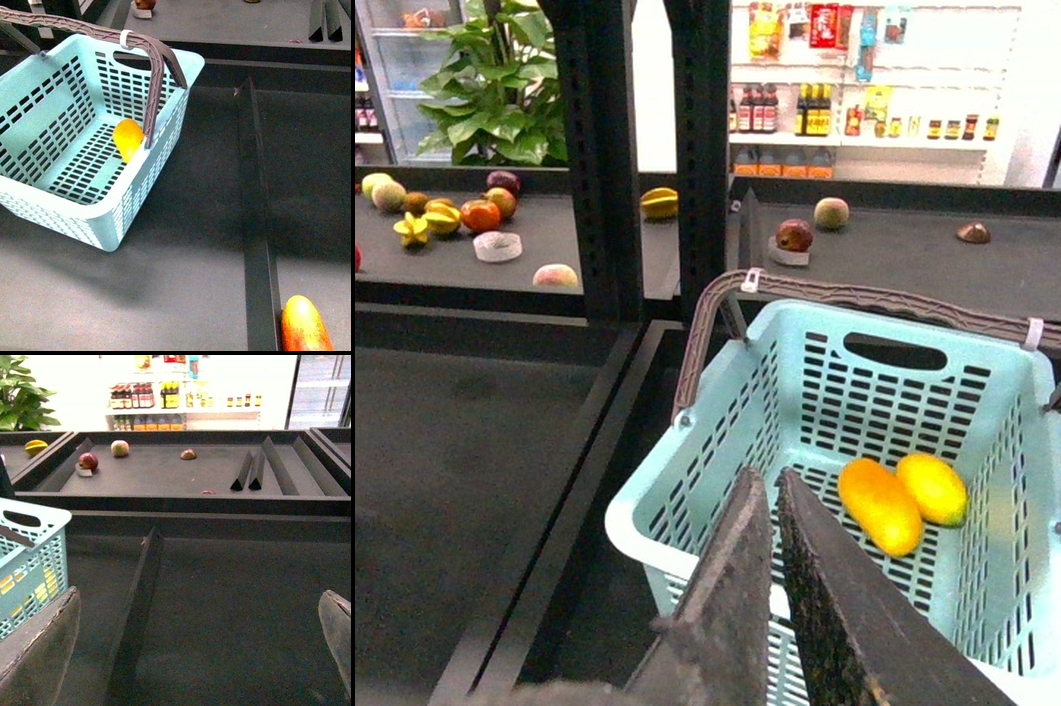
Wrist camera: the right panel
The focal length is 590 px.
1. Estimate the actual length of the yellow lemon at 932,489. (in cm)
8.3 centimeters
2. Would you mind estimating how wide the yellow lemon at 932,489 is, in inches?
2.1 inches
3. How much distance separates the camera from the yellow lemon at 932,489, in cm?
60.3 centimeters
